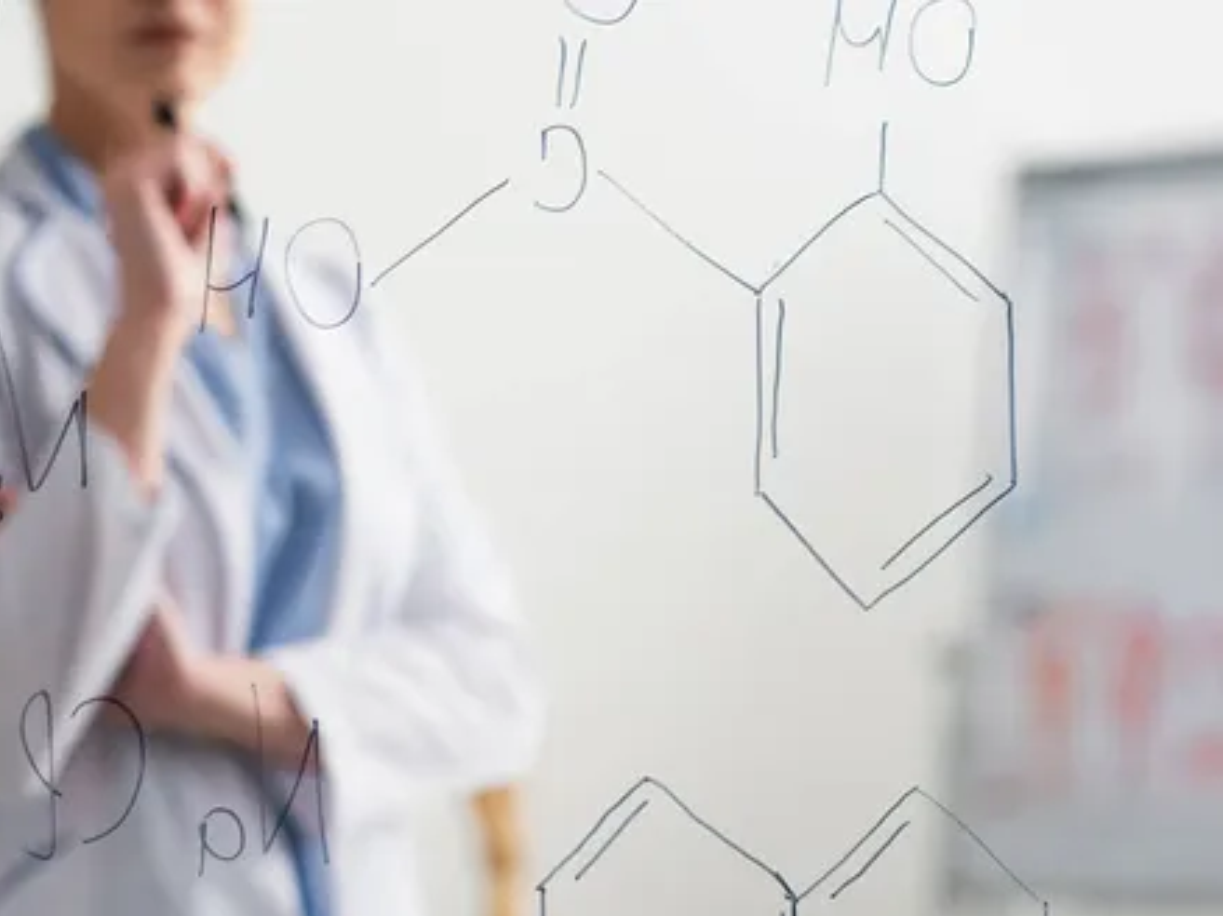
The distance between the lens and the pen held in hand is 194 centimeters.
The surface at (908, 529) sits 201 centimeters from the camera.
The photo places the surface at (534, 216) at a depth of 196 centimeters.
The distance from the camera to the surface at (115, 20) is 195 centimeters.
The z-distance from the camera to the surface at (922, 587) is 202 centimeters.
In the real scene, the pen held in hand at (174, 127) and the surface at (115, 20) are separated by 9 centimeters, point to point.
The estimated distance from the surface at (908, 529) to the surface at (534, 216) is 37 centimeters.
